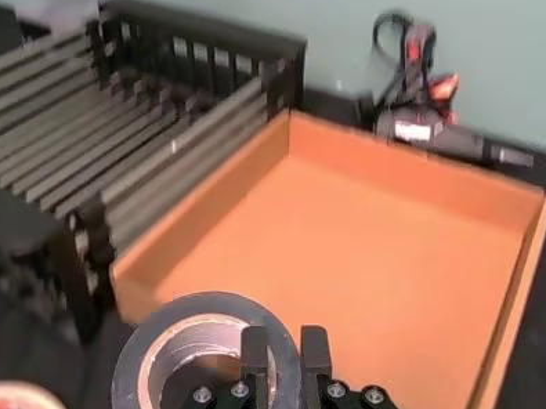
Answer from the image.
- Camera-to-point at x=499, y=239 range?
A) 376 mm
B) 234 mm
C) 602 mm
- A) 376 mm
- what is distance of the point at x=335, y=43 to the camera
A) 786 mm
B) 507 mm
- B) 507 mm
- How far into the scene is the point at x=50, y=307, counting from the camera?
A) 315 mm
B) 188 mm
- A) 315 mm
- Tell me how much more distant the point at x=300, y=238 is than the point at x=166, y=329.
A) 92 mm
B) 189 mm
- B) 189 mm
